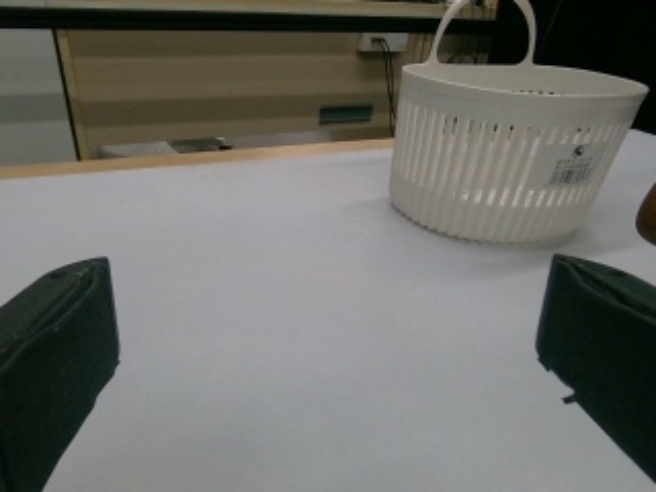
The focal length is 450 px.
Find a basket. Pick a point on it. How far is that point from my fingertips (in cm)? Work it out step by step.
Where the fingertips would meet: pixel (317, 275), depth ≈ 11.4 cm
Basket: pixel (513, 130), depth ≈ 26.3 cm
Forward = object depth - fingertip depth = 26.3 - 11.4 = 14.9 cm
Right of the fingertips ≈ 12.9 cm
Down from the fingertips ≈ -7.7 cm
Straight-line distance = sqrt(forward^2 + right^2 + down^2) = sqrt(14.9^2 + 12.9^2 + (-7.7)^2) = 21.2 cm
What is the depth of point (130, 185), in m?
0.371
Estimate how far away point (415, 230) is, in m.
0.320
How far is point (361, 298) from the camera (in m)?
0.246
